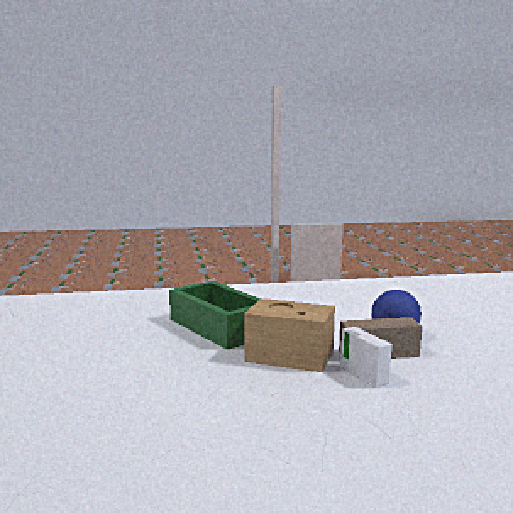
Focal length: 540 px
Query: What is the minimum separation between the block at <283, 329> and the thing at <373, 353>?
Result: 1.5 centimeters.
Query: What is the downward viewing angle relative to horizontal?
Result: 13°.
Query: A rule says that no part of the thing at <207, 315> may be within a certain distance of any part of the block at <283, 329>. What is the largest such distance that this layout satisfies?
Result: 0.9 centimeters.
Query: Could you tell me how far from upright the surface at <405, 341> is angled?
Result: 0°.
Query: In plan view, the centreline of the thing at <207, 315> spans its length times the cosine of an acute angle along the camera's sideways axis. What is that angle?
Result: 52°.
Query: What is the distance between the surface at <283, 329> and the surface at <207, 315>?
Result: 11.2 centimeters.
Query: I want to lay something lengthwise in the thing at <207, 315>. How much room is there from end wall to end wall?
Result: 10.6 centimeters.
